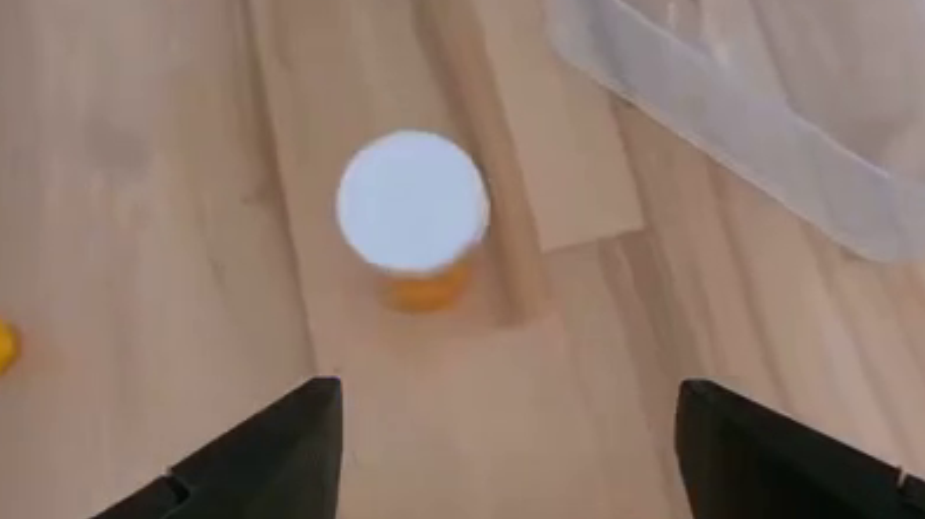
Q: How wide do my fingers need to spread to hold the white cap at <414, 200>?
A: 1.7 inches.
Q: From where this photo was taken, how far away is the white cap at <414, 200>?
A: 9.0 inches.
